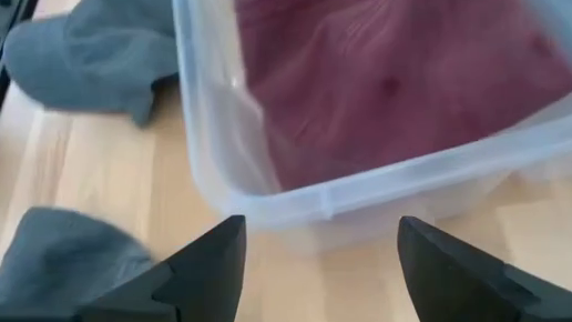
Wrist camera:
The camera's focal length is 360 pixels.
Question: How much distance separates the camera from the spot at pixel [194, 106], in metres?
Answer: It's about 0.168 m away.

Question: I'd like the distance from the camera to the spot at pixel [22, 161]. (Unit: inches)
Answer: Estimated at 14.3 in.

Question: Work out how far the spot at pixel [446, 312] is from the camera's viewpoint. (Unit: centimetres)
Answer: The spot at pixel [446, 312] sits about 7.9 cm away.

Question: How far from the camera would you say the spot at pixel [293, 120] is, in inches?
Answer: That's 8.1 in.

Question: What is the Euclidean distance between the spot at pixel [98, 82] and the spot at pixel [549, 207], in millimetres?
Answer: 399 mm or so.

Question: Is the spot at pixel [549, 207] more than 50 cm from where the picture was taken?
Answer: no

